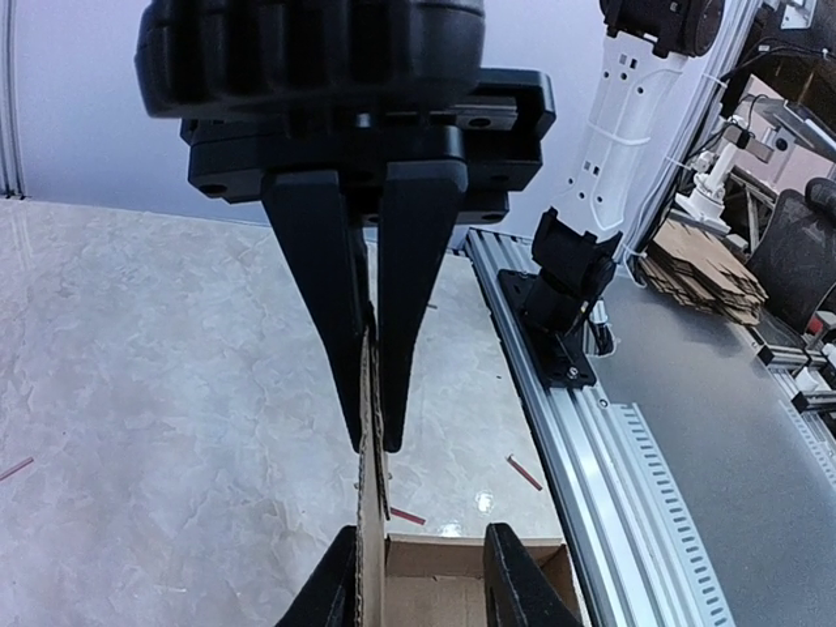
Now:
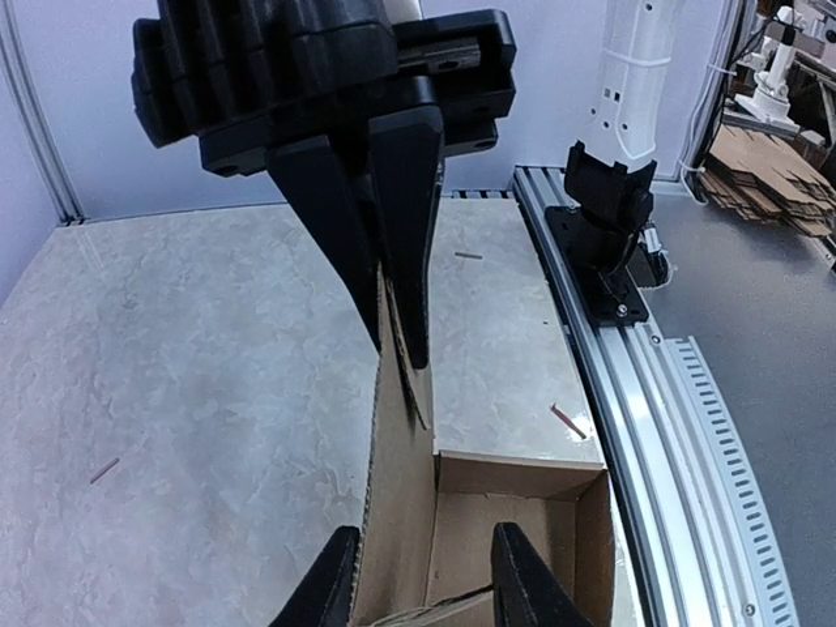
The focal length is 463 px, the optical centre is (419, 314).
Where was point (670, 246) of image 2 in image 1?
[614, 320]
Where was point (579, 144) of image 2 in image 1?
[552, 210]
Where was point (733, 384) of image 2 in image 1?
[674, 450]
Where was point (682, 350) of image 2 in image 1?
[627, 415]
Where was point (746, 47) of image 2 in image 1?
[704, 145]
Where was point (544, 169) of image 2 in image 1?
[496, 234]
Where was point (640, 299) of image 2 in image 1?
[588, 365]
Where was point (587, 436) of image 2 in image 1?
[542, 488]
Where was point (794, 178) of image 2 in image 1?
[726, 271]
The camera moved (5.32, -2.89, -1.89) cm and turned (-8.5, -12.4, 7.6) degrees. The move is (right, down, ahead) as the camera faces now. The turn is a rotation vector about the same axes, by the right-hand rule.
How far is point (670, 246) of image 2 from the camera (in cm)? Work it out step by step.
Match in image 1: (614, 320)
Lens distortion: too large to triangulate
Depth: about 53.9 cm
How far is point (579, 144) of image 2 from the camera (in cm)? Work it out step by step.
Match in image 1: (552, 210)
Lens distortion: too large to triangulate
Depth: about 40.5 cm
